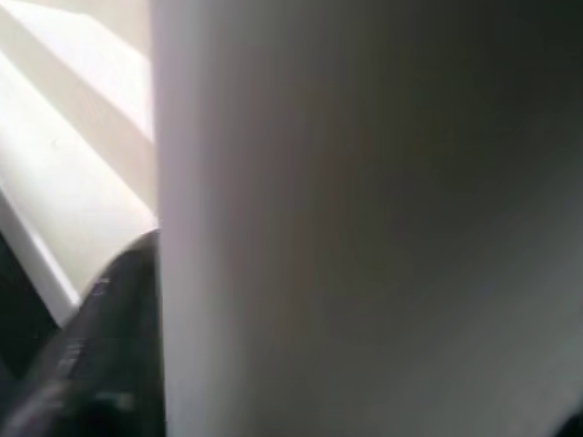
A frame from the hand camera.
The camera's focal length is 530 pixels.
3D distance between the white leg at 402,180 and the point at 474,223 = 0.008 meters
the white leg at 402,180 depth from viewpoint = 0.049 meters
3D distance between the point at 552,78 and the point at 259,199 = 0.028 meters
